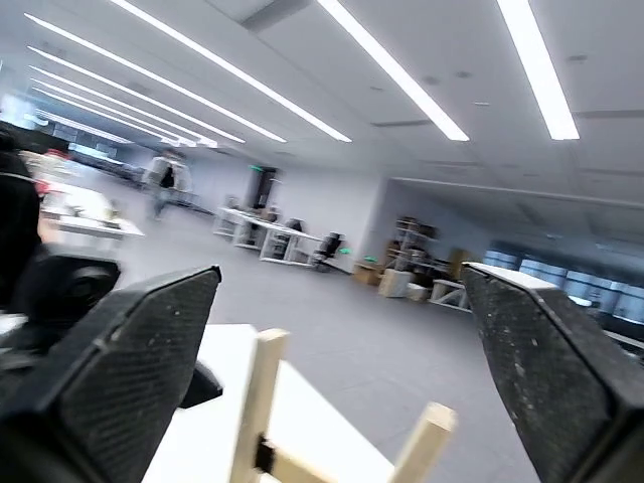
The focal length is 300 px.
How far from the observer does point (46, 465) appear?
44 millimetres

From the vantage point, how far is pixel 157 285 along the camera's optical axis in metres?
0.069

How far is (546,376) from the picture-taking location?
60 mm

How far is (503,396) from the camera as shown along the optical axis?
0.076m

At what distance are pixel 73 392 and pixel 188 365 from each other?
37 millimetres

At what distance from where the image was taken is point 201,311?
0.290ft

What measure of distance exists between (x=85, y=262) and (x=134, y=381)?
0.186m

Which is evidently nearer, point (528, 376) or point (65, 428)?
point (65, 428)

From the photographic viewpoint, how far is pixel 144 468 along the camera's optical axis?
6.3 cm

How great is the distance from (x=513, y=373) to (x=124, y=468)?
0.272 feet

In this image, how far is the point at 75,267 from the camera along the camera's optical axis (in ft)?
0.647

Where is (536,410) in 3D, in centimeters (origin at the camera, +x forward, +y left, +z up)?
(6.3, -4.2, -3.2)

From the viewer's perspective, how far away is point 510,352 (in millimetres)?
72

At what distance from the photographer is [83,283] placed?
0.199 meters

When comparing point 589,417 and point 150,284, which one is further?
point 150,284

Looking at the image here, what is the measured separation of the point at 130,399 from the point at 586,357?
8.3cm

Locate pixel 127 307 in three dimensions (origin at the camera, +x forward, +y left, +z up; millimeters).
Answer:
(60, 40, -10)

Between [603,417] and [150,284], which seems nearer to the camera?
[603,417]

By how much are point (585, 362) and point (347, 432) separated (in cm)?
58.5

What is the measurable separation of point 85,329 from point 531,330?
0.088 metres

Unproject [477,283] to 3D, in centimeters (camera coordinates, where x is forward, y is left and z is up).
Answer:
(9.1, -4.3, -0.8)
